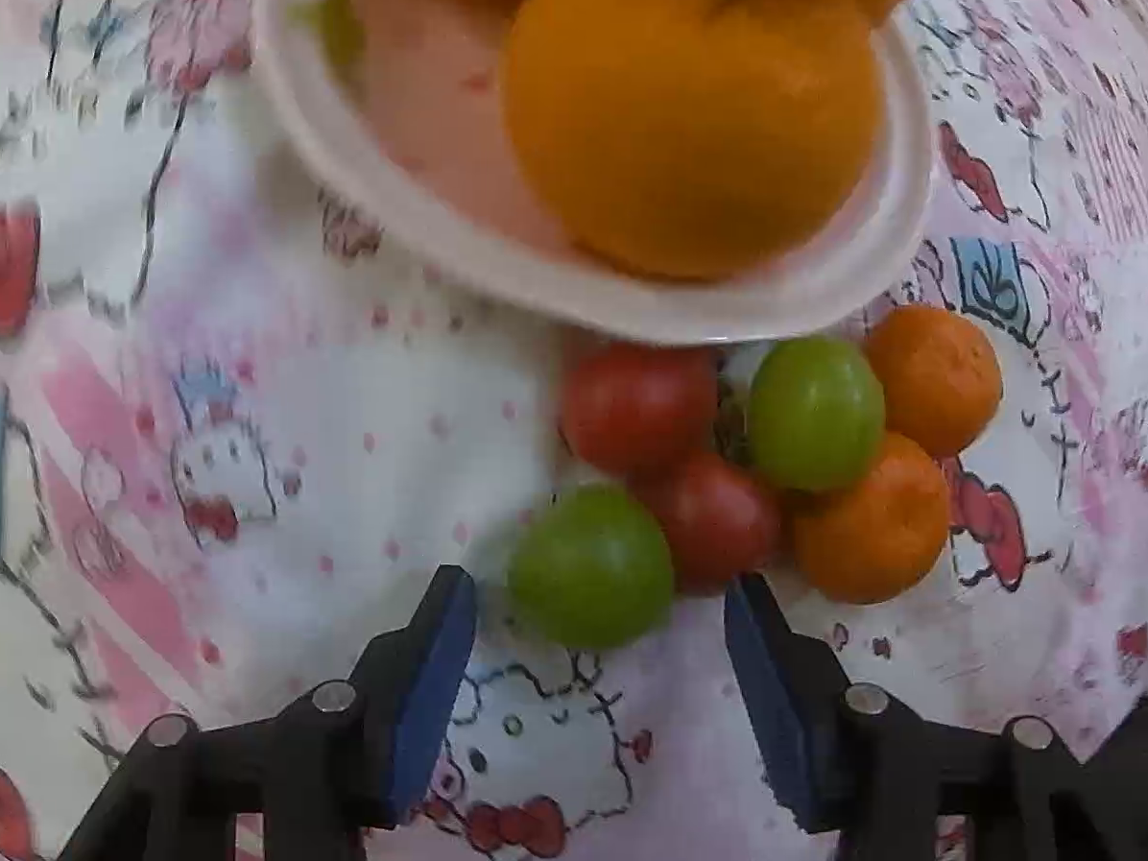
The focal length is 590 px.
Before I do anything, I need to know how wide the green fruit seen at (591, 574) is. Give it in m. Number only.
0.031
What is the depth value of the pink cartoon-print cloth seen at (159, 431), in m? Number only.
0.098
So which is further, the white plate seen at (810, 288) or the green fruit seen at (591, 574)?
white plate
